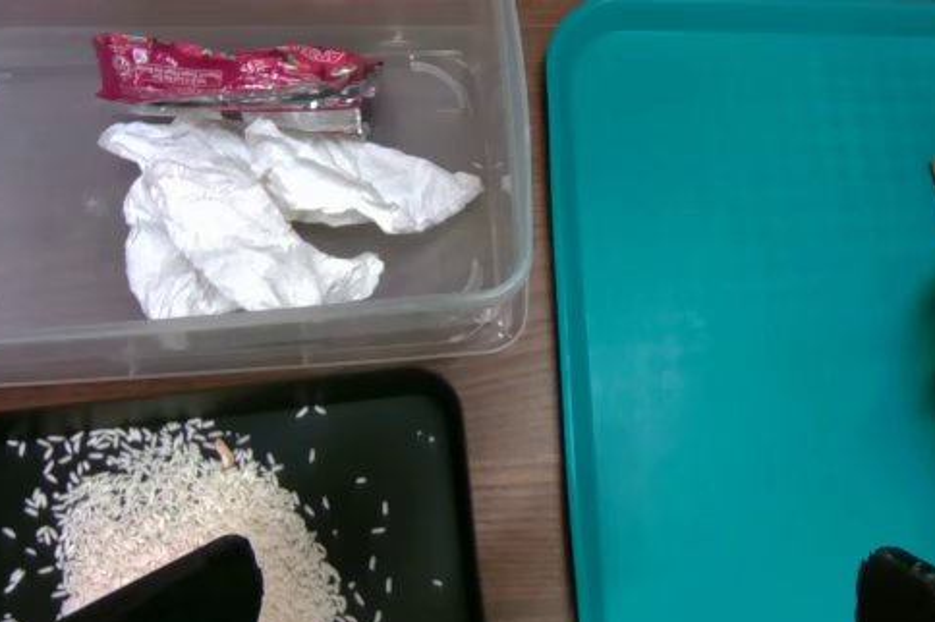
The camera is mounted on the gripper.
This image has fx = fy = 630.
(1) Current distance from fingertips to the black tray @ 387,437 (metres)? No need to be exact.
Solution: 0.25 m.
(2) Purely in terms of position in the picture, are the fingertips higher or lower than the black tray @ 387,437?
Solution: Lower.
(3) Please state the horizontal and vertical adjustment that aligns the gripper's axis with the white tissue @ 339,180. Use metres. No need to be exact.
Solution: 0.11 m to the left, then 0.01 m up.
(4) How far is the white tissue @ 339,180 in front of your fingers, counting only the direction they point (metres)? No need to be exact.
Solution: 0.23 m.
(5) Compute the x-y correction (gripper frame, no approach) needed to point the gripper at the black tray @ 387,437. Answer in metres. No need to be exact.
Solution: 0.09 m to the left, then 0.11 m down.
